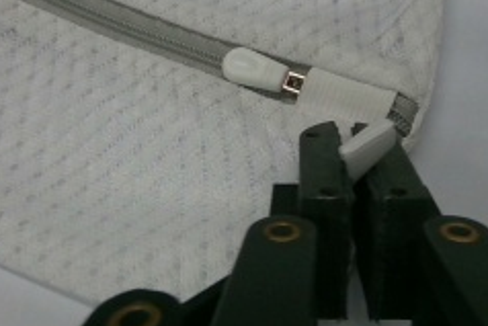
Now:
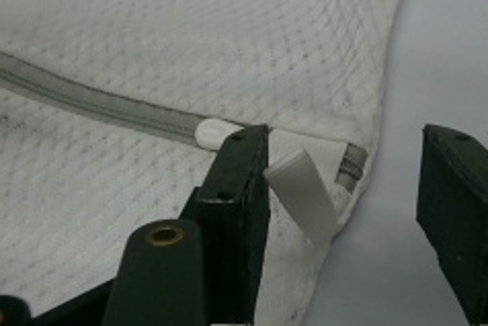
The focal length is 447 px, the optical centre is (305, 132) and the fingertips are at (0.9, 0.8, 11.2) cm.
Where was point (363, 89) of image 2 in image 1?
[419, 30]
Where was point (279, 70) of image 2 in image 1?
out of view
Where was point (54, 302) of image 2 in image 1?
[63, 245]
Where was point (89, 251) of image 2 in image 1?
[101, 185]
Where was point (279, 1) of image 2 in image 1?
out of view
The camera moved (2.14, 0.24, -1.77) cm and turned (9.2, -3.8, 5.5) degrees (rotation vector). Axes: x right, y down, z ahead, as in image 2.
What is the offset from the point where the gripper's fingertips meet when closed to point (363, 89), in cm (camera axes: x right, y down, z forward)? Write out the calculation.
Match in image 1: (419, 30)
Lens distortion: small
With the camera's turn undone = (419, 30) rotated by (-9.2, 3.8, -5.5) degrees = (441, 90)
Disparity in x = 441 - 363 = 78 px
Pixels from centre = 441 - 305 = 136 px
Depth = (focal length · move right - pixels from centre · move ahead) / disparity = (447 · 2.14 - 136 · (-1.77)) / 78 = (956.58 - (-240.72)) / 78 = 1197.3 / 78 = 15.3 cm
Right of the camera = (x - centre x) · depth / focal length = (363 - 305) · 15.3 / 447 = 2.0 cm
Down from the camera = (y - centre y) · depth / focal length = (89 - 132) · 15.3 / 447 = -1.5 cm
From the fingertips = (right, down, depth) - fingertips = (2.0, -1.5, 15.3) - (0.9, 0.8, 11.2) = (1.1, -2.3, 4.1) cm
Between the fingers? no
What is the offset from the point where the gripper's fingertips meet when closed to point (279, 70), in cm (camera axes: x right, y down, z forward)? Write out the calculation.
Match in image 1: out of view, so can't triangulate
Estimated depth ≈ 16.4 cm
Right of the camera = (x - centre x) · depth / focal length = (279 - 305) · 16.4 / 447 = -1.0 cm
Down from the camera = (y - centre y) · depth / focal length = (70 - 132) · 16.4 / 447 = -2.3 cm
From the fingertips = (right, down, depth) - fingertips = (-1.0, -2.3, 16.4) - (0.9, 0.8, 11.2) = (-1.9, -3.1, 5.2) cm
Between the fingers? no
